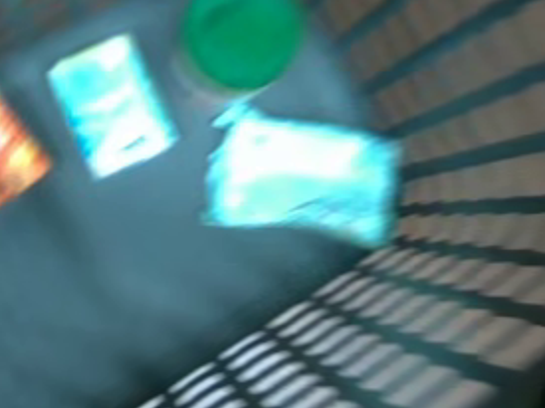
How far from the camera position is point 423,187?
1.397ft

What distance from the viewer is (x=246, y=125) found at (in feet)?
1.377

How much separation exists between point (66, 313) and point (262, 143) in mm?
167

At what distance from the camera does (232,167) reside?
1.370 ft

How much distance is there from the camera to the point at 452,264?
0.355 m

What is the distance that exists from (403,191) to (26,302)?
0.256 meters

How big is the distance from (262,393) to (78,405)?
14.2 centimetres

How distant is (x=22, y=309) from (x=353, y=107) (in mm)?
258

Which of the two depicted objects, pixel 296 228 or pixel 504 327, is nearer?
pixel 504 327

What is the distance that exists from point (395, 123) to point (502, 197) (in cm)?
9.9

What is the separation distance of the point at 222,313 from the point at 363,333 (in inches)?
4.81

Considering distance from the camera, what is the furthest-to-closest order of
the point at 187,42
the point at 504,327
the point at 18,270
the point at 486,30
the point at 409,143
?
the point at 409,143, the point at 18,270, the point at 187,42, the point at 486,30, the point at 504,327

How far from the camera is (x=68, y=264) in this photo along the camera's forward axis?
406 millimetres

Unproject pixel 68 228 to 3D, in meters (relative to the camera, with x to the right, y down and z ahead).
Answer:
(-0.132, 0.016, 0.407)

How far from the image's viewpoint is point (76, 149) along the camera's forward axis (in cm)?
41.1

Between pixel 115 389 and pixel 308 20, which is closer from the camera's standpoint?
pixel 115 389

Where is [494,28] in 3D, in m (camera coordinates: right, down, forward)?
(0.108, -0.086, 0.318)

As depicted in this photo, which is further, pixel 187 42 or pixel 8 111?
pixel 8 111

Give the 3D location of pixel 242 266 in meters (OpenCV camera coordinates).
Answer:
(-0.021, 0.041, 0.433)

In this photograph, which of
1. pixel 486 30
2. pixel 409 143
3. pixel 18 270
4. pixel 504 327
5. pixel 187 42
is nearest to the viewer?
pixel 504 327

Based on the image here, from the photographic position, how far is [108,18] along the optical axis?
0.412 meters

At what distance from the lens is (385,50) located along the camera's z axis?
0.399 metres

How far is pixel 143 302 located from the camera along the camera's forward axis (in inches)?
16.40
